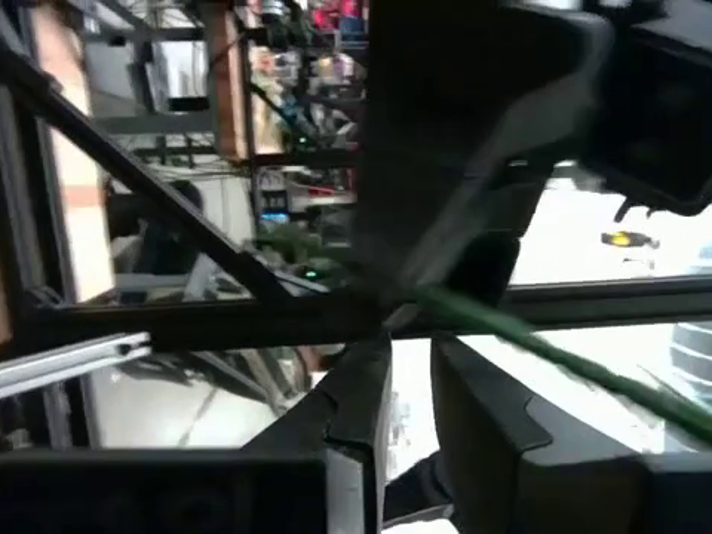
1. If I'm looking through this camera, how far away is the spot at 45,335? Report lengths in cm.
40.0
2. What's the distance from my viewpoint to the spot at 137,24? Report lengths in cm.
208.1
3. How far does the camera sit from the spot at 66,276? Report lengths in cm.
44.7
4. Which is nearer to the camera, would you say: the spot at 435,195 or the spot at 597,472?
spot at 597,472
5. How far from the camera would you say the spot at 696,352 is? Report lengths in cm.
280.6
